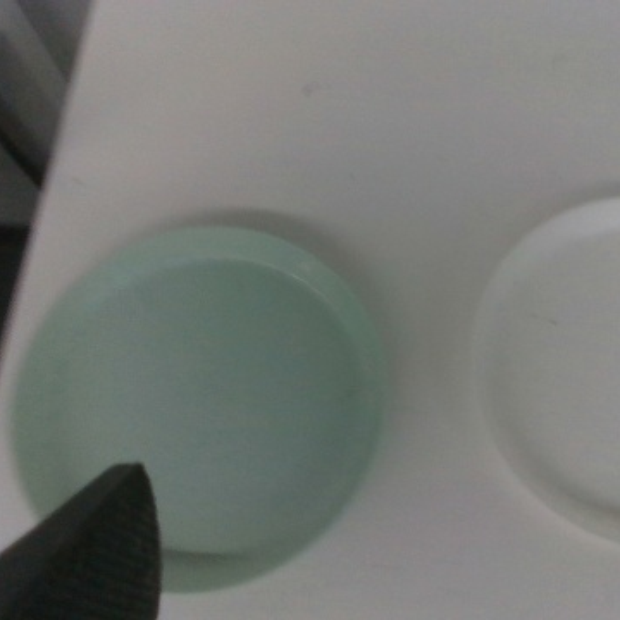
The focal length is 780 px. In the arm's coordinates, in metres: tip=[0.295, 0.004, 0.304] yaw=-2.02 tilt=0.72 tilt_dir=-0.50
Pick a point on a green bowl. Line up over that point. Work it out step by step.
Green bowl: at (200, 372)
Going straight down, the gripper lands at: (377, 560)
Offset right in the image ≈ -0.089 m
Offset up in the image ≈ 0.098 m
Image right, in the arm's axes = (cos(yaw), sin(yaw)) = (cos(-2.02), sin(-2.02)) = (-0.434, -0.901)
Image up, in the arm's axes = (-sin(yaw), cos(yaw)) = (0.901, -0.434)
Move = offset right × image right + offset up × image up = -0.089 × (-0.434, -0.901) + 0.098 × (0.901, -0.434) = (0.127, 0.038) m
New position = tip + move = (0.295, 0.004) + (0.127, 0.038) = (0.422, 0.042) m
Distance to move = √(0.127² + 0.038²) = 0.133 m
Lined up before the move (within 0.02 m)? 0.133 ≥ 0.02, so no
